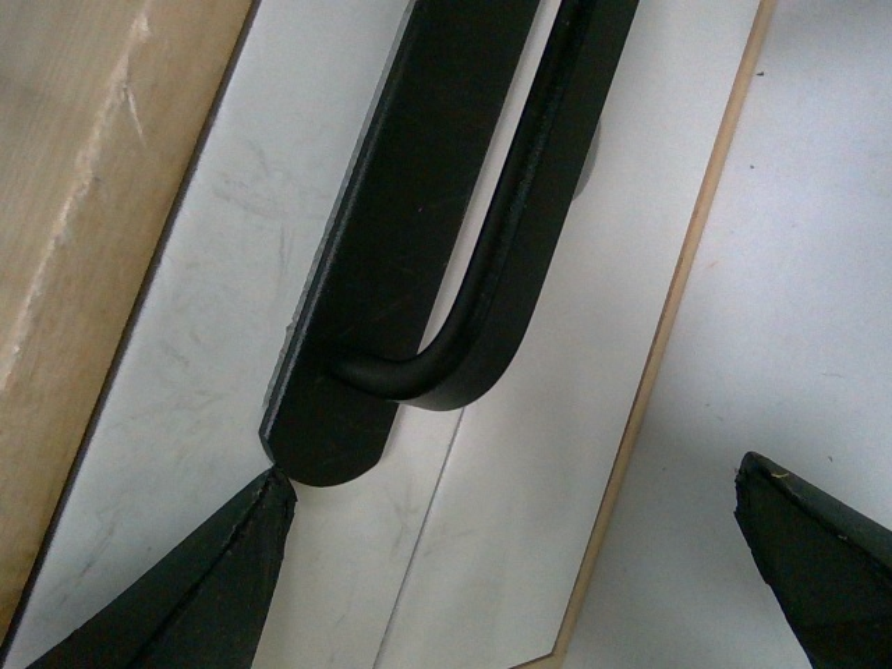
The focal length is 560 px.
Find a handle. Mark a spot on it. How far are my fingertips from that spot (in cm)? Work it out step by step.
Where the fingertips would meet: at (494, 459), depth ≈ 10.2 cm
Handle: at (475, 344), depth ≈ 8.0 cm
Ahead = object depth - fingertip depth = 8.0 - 10.2 = -2.2 cm
Right of the fingertips ≈ -0.5 cm
Down from the fingertips ≈ -2.1 cm
Straight-line distance = sqrt(ahead^2 + right^2 + down^2) = sqrt((-2.2)^2 + (-0.5)^2 + (-2.1)^2) = 3.1 cm
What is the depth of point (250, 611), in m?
0.088
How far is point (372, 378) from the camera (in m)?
0.090
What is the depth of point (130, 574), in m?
0.082
